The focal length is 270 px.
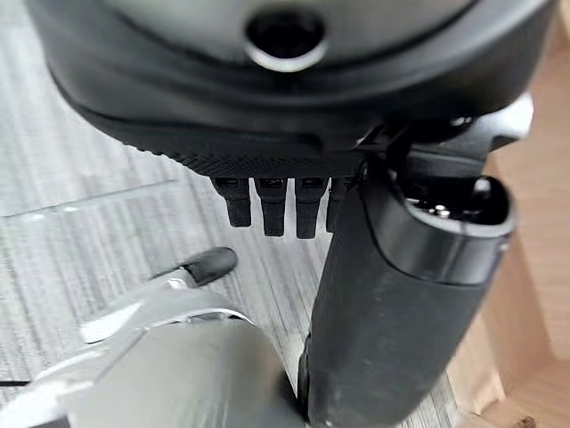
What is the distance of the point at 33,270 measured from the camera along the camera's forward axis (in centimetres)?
48.3

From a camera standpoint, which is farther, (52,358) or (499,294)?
(499,294)

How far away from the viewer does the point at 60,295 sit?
1.613 feet

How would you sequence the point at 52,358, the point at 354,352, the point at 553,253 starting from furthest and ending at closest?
1. the point at 553,253
2. the point at 52,358
3. the point at 354,352

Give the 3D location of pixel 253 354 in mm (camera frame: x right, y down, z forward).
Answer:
(-17, 48, 100)

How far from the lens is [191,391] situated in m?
0.08

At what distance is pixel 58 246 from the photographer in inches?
19.59

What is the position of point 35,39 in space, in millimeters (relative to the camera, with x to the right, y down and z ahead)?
(-512, -359, 514)

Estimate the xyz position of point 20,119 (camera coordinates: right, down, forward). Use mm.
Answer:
(-515, -194, 496)

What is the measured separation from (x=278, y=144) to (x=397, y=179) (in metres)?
0.03

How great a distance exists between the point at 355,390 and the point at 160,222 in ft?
1.85

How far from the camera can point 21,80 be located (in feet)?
1.64

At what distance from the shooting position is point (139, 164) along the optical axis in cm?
55.0

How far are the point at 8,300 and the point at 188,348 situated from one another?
60.8cm

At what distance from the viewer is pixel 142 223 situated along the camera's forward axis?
543 mm

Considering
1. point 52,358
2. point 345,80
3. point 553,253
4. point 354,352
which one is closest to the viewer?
point 345,80

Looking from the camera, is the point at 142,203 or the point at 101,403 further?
the point at 142,203

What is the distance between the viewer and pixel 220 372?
0.09m

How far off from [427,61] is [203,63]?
3.7 cm

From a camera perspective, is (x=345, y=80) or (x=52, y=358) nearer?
(x=345, y=80)

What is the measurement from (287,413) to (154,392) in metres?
0.04

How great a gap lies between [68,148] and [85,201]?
107 millimetres

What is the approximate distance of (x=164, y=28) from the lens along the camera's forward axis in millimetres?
43
